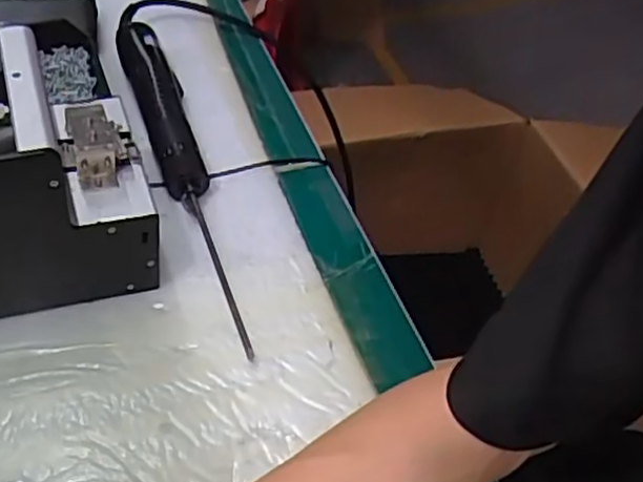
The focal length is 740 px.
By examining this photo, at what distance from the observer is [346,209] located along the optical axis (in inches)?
23.34

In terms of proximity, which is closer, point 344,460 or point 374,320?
point 344,460

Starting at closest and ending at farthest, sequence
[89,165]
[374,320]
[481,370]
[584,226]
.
[584,226] < [481,370] < [89,165] < [374,320]

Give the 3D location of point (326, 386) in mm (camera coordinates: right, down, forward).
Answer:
(2, 92, 471)

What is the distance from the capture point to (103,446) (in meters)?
0.42

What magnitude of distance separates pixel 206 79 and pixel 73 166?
22.2 centimetres

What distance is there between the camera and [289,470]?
14.97 inches

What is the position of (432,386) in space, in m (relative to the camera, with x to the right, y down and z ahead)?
(0.059, 0.081, 0.421)

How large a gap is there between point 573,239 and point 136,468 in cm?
26.1

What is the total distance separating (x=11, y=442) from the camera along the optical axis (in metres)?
0.41

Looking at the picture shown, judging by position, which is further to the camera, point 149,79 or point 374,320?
point 149,79

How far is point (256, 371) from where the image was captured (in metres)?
0.47

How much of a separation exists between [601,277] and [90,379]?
29.0cm

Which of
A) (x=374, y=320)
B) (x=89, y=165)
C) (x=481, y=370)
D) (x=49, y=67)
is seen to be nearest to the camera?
(x=481, y=370)

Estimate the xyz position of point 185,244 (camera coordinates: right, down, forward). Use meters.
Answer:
(-0.100, 0.002, 0.536)

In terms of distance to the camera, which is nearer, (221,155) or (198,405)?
(198,405)

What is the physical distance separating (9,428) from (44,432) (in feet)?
0.07

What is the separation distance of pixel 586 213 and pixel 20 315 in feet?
1.12

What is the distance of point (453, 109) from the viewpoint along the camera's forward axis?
1.27 meters

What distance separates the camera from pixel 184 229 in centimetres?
54.4

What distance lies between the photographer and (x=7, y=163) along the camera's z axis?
379 millimetres

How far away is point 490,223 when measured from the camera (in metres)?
1.36

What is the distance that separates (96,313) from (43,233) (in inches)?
3.14
